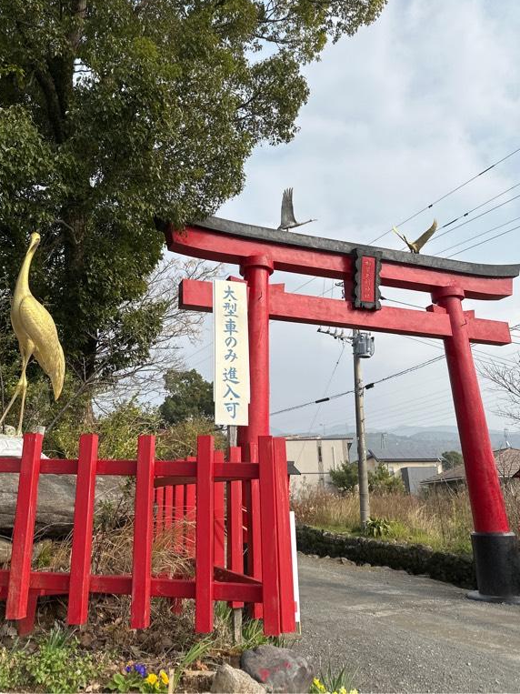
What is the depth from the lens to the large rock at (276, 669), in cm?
282.6
